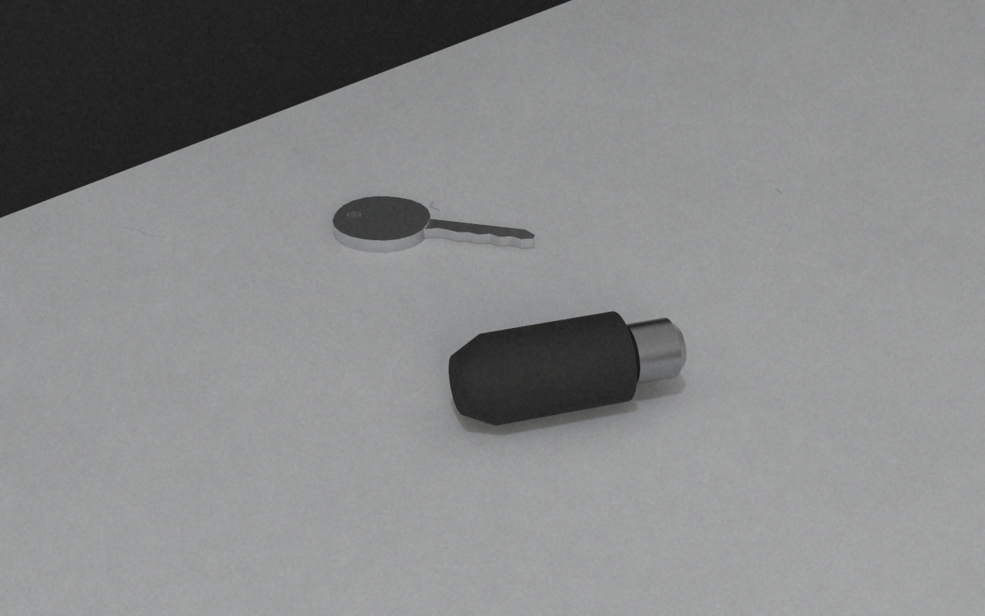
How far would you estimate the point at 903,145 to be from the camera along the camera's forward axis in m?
0.539

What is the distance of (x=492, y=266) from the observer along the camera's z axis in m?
0.477

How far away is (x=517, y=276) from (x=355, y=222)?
4.8cm

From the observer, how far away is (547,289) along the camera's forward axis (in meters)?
0.466

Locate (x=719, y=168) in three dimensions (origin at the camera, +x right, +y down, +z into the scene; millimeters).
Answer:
(64, -39, 526)

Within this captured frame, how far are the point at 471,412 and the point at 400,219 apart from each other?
9.9 centimetres

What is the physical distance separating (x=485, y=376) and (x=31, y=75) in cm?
42.4

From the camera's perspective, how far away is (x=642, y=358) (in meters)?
0.413

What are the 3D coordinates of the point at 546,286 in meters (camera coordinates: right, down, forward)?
(0.014, -0.005, 0.468)

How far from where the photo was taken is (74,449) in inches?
15.96

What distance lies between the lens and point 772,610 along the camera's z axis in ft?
1.174

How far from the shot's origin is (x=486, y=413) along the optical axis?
40.5 cm

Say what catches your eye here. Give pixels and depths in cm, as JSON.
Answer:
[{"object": "key", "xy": [410, 226], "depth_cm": 48.8}]

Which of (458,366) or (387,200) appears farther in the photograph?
(387,200)

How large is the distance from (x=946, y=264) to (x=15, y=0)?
0.423 metres

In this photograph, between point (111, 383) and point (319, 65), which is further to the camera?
point (319, 65)

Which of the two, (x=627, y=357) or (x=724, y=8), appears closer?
(x=627, y=357)

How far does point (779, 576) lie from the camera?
367 mm
